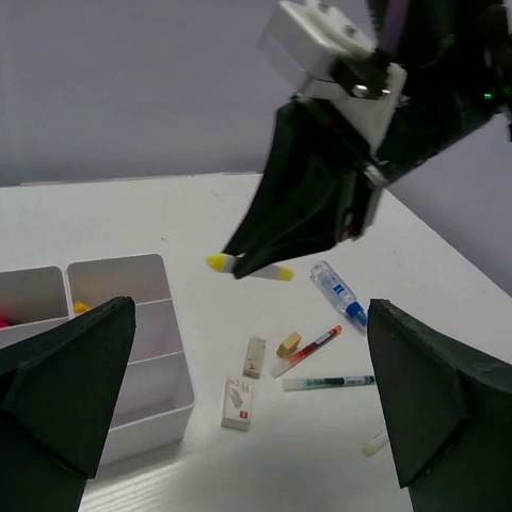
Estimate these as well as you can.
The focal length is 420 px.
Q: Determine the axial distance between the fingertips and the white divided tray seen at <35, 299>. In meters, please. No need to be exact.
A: 0.14 m.
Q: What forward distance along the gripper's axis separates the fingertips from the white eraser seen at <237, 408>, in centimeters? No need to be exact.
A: 9 cm.
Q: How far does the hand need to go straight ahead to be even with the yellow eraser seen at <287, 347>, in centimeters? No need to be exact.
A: 17 cm.
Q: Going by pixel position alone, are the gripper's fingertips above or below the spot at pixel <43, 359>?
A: Above.
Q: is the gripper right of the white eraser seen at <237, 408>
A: Yes.
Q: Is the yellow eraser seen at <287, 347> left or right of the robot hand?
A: Right.
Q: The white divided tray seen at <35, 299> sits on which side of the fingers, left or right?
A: Left.
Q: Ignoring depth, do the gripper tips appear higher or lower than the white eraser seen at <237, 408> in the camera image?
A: Higher.
